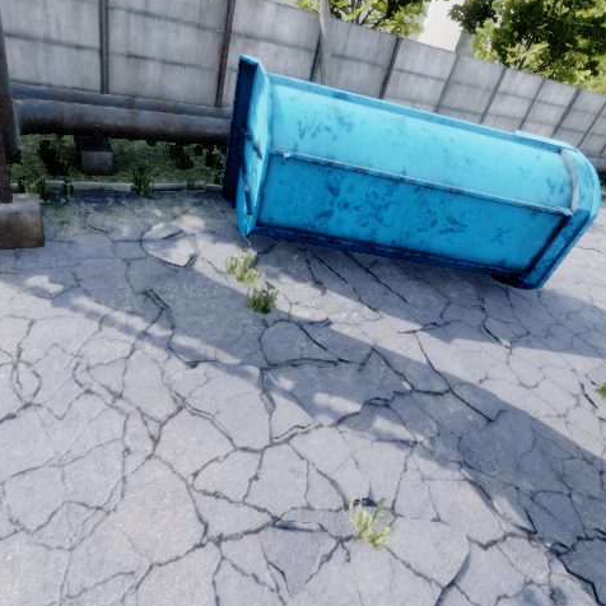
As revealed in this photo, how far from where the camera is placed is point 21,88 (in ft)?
24.6

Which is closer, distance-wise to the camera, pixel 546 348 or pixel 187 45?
pixel 546 348

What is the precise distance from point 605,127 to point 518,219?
21.1 metres

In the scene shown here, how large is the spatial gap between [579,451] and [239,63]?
7.62 meters

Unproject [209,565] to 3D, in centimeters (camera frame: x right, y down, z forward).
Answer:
(-73, 204, 342)

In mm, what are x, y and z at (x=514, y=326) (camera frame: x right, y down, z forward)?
(3784, 386, 7274)

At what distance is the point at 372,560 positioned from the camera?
12.2 ft

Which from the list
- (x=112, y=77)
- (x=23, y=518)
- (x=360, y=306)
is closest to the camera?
(x=23, y=518)

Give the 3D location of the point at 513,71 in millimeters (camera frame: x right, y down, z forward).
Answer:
(8617, -9471, 15723)

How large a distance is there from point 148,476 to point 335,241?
4.41m

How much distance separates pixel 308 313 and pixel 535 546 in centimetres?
368

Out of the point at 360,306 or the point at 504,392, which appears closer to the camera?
the point at 504,392

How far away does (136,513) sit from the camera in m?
3.58

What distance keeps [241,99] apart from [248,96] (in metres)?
0.16

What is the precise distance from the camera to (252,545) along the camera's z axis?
360 cm

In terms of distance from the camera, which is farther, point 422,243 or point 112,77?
point 112,77

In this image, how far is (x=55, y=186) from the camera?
7286 mm

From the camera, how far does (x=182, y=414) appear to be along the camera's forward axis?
14.4 feet

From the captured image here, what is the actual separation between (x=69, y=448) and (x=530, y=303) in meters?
7.99

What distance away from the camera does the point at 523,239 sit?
706 centimetres

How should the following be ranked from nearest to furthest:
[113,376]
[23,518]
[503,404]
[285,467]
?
[23,518]
[285,467]
[113,376]
[503,404]

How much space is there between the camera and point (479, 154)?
6.38 meters

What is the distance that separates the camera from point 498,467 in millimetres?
4793
